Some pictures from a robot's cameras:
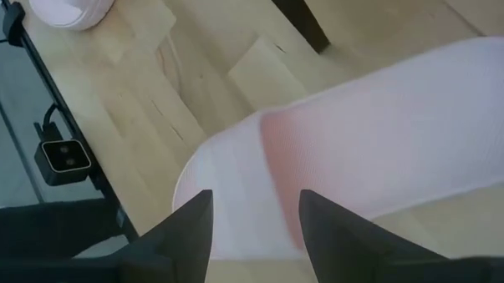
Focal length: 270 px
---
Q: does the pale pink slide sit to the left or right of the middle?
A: Right.
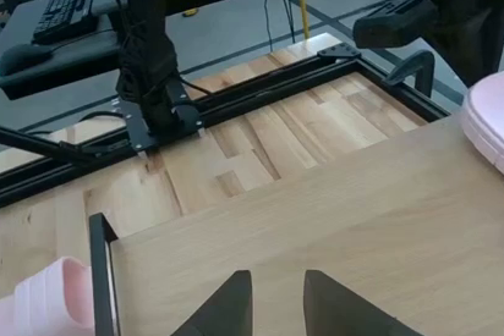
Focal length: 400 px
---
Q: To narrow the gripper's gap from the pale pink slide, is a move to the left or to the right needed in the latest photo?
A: Left.
